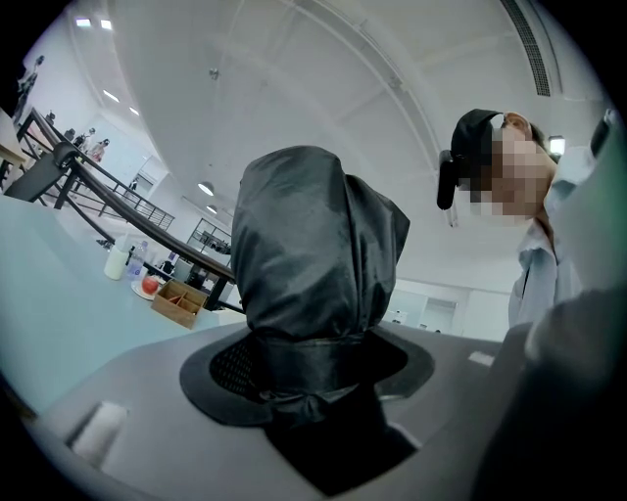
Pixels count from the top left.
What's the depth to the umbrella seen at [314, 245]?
Approx. 9.2 centimetres.
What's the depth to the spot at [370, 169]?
Approx. 253.5 centimetres.
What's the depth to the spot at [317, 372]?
Approx. 8.3 centimetres.
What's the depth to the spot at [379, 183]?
Approx. 272.2 centimetres.
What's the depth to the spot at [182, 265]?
Approx. 577.0 centimetres.
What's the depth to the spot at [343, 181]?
Approx. 9.9 centimetres.
